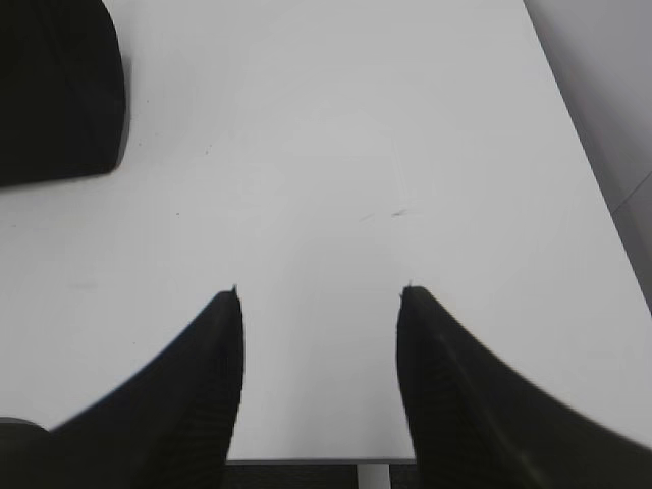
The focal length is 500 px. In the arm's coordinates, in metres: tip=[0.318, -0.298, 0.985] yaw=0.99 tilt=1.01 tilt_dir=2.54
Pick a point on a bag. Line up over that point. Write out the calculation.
Bag: at (56, 91)
Going straight down, the gripper lands at: (305, 466)
Gap right in the image ≈ -0.171 m
Gap up in the image ≈ 0.219 m
Image right, in the arm's axes = (cos(yaw), sin(yaw)) = (cos(0.99), sin(0.99)) = (0.549, 0.836)
Image up, in the arm's axes = (-sin(yaw), cos(yaw)) = (-0.836, 0.549)
Move = gap right × image right + gap up × image up = -0.171 × (0.549, 0.836) + 0.219 × (-0.836, 0.549) = (-0.277, -0.023) m
Target = tip + move = (0.318, -0.298) + (-0.277, -0.023) = (0.041, -0.321) m
Distance to move = √((-0.277)² + (-0.023)²) = 0.278 m
Lined up already (within 0.02 m)? 0.278 ≥ 0.02, so no
